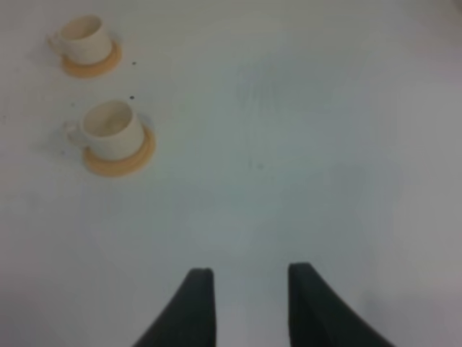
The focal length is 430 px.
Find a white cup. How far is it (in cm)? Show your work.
Pixel: (111, 129)
Edges: (93, 109), (119, 159)
Apparent size = √((119 − 93)² + (159 − 109)²) = 56 px
Real size ≈ 6.1 cm
Distance from the camera = focal length × real size ÷ apparent size = 430 × 6.1 ÷ 56 = 46.8 cm
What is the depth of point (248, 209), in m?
0.428
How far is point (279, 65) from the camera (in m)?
0.554
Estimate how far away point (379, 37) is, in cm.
57.2
